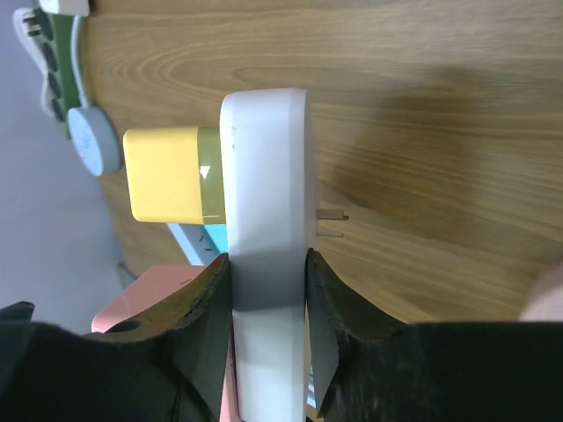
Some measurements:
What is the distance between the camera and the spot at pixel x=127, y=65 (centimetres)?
39.3 cm.
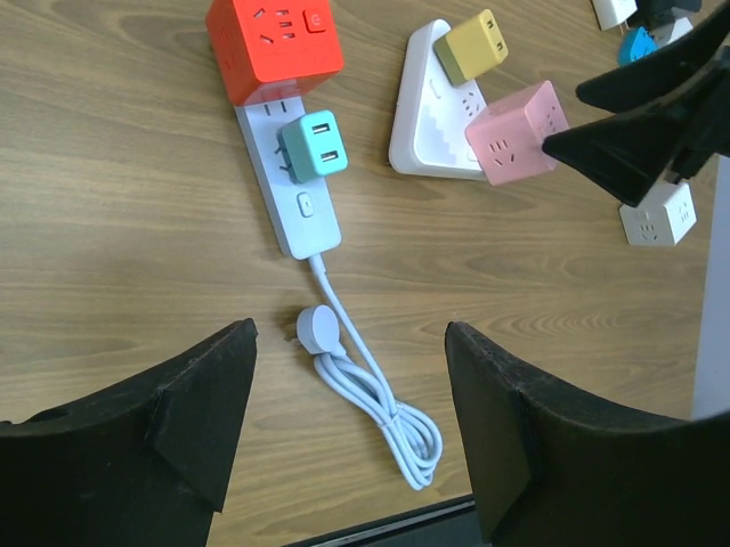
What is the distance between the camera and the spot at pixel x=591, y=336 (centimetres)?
57.3 cm.
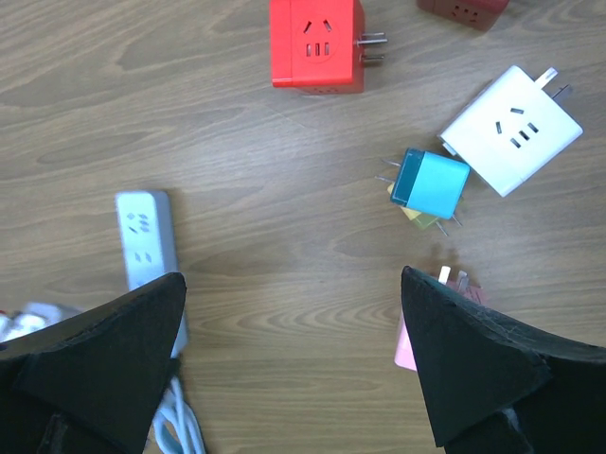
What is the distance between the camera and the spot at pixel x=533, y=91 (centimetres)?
22.2 cm.
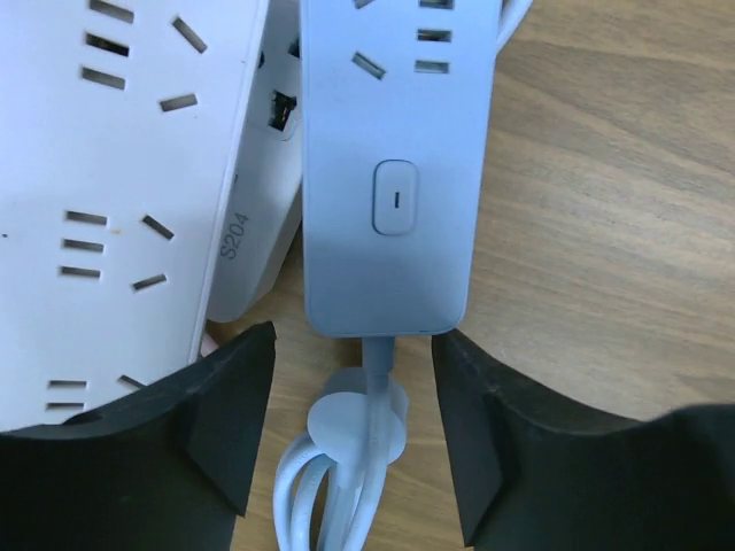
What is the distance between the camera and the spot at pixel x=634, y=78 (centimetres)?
14.9 cm.
